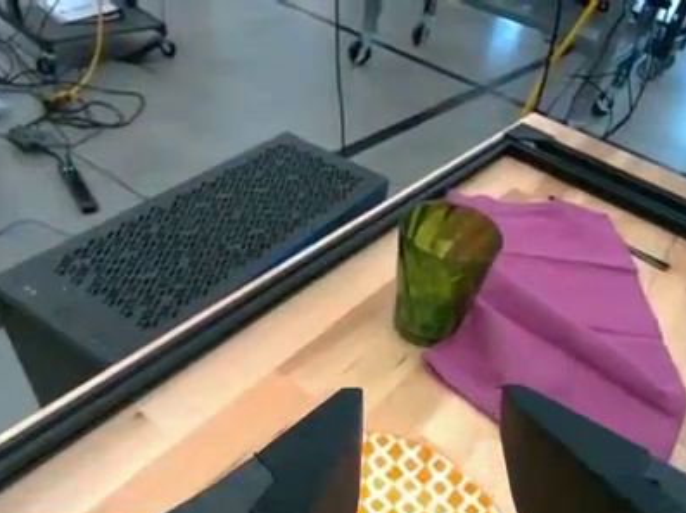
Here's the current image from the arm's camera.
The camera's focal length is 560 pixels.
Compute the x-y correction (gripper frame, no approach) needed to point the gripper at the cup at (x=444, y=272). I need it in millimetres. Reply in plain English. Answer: Move the gripper 36mm right and 68mm down.
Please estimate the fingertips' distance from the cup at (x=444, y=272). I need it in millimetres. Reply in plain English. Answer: I'd put it at 358mm.
